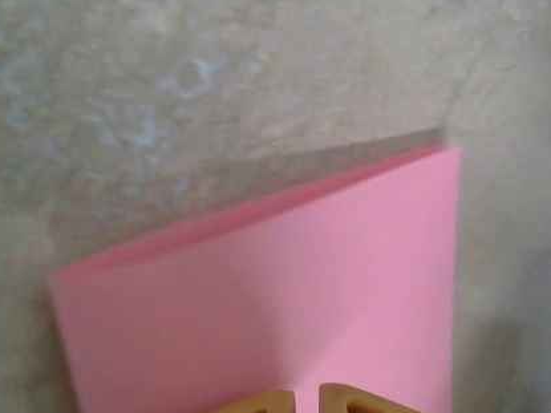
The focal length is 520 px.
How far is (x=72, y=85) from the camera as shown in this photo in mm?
75

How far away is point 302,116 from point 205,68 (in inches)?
0.89

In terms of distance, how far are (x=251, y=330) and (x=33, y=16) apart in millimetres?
63

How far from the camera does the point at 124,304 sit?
0.082 metres

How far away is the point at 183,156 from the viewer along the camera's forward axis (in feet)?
0.286

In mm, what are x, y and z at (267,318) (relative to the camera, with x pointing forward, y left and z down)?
(100, 1, 22)

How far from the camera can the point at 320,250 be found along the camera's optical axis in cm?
10.8

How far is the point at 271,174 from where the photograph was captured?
99 mm

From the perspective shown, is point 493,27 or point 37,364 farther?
point 493,27

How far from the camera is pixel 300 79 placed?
0.328ft

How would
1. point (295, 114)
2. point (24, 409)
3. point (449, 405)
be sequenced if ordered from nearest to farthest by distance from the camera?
point (24, 409)
point (295, 114)
point (449, 405)

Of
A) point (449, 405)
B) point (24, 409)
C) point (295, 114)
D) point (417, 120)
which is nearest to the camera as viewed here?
point (24, 409)

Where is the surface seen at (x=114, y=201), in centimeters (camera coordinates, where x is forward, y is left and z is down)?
(8.1, 2.5, -0.1)

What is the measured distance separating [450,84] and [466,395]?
95mm

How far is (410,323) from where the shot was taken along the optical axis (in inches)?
5.27

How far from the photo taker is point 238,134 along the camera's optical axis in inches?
3.66

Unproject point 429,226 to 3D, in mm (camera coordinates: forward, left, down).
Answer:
(132, -40, 5)

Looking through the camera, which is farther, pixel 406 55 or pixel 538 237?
pixel 538 237

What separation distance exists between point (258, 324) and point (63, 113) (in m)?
0.051

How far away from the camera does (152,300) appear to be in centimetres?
8.5

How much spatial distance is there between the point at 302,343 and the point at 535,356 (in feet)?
0.396

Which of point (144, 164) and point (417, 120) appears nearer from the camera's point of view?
point (144, 164)

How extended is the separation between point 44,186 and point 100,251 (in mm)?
13
